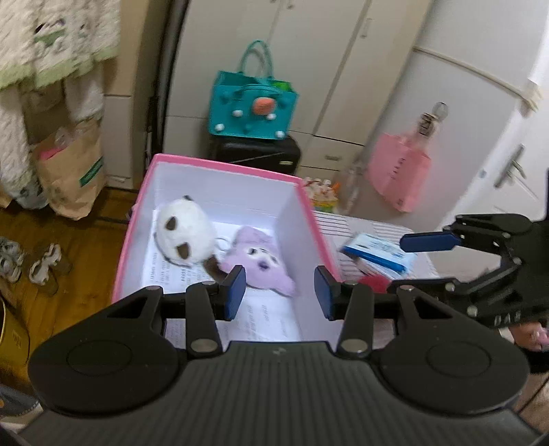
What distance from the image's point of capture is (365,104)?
1.17m

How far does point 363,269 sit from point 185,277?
0.951 ft

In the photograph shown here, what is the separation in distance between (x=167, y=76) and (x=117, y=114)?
0.47m

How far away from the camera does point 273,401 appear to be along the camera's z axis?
0.129 ft

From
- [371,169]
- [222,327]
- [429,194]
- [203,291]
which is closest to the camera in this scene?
[203,291]

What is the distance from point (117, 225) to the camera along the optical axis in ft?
3.44

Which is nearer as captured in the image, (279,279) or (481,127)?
(279,279)

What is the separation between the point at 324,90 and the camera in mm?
1060

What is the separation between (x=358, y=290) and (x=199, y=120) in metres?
1.05

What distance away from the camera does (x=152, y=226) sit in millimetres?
339

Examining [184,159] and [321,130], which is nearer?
[184,159]

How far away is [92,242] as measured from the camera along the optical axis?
0.94 meters

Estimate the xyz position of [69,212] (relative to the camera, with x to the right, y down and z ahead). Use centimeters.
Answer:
(-83.7, 0.3, 78.2)

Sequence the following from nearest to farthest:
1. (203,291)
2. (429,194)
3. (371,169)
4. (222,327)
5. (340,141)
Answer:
(203,291)
(222,327)
(429,194)
(371,169)
(340,141)

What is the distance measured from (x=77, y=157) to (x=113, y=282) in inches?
20.30

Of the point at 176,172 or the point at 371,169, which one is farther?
the point at 371,169

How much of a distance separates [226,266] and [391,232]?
416 millimetres

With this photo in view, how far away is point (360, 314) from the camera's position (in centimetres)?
7.8

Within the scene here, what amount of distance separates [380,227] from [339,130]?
2.736ft

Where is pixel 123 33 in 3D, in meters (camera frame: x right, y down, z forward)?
(-0.620, -0.722, 0.703)

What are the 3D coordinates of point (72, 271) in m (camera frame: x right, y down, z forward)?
(-0.863, 0.254, 0.805)

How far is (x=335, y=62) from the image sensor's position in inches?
38.23

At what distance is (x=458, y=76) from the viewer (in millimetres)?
772
